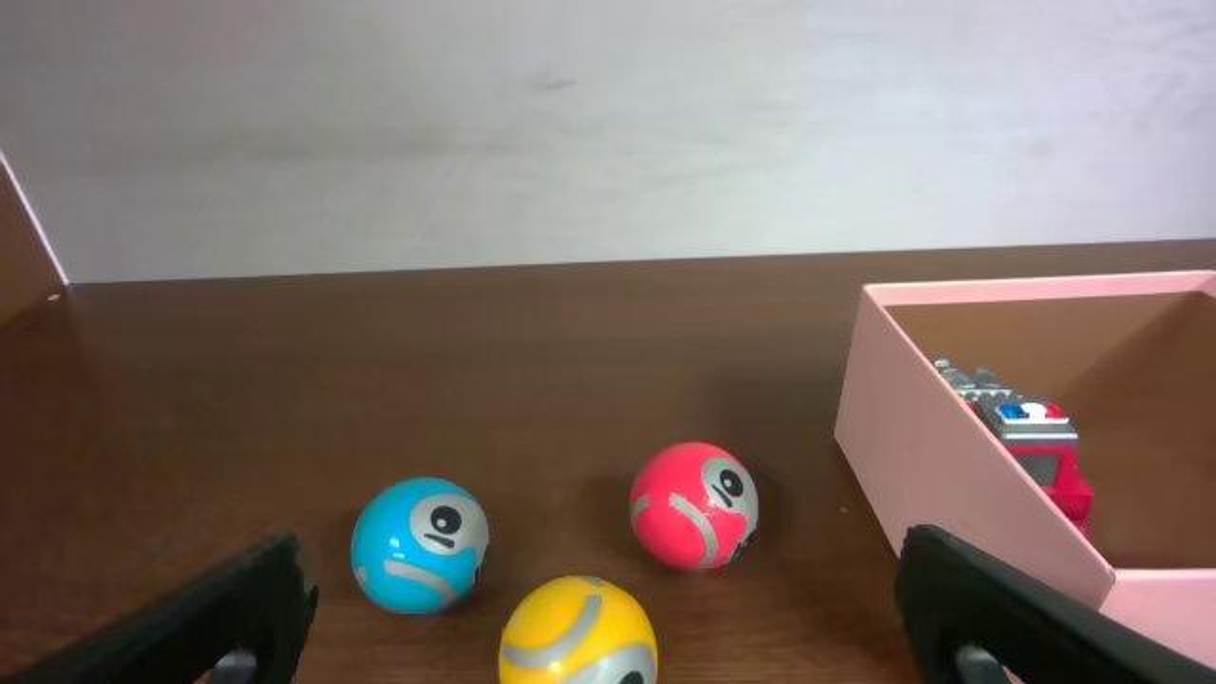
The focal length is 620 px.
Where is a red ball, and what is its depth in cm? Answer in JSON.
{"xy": [694, 504], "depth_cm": 26.8}
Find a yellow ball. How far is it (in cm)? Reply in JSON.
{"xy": [576, 635], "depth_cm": 20.9}
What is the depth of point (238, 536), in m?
0.33
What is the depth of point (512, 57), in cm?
52.8
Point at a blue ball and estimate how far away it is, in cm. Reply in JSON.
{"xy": [420, 540], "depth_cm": 25.1}
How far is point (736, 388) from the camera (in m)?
0.43
